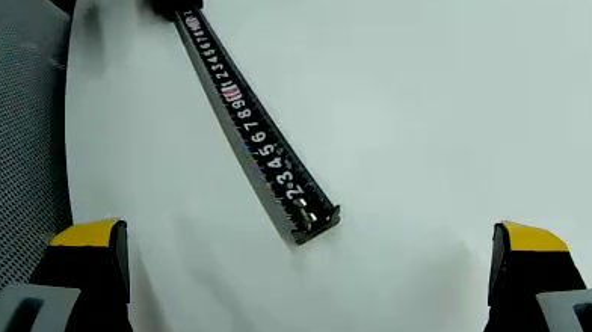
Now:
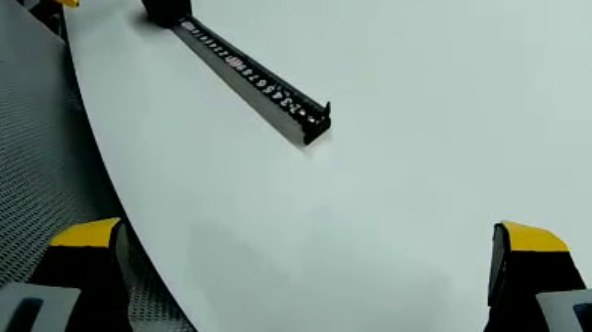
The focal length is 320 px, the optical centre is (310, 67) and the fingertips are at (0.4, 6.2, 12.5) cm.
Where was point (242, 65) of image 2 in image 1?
[223, 73]
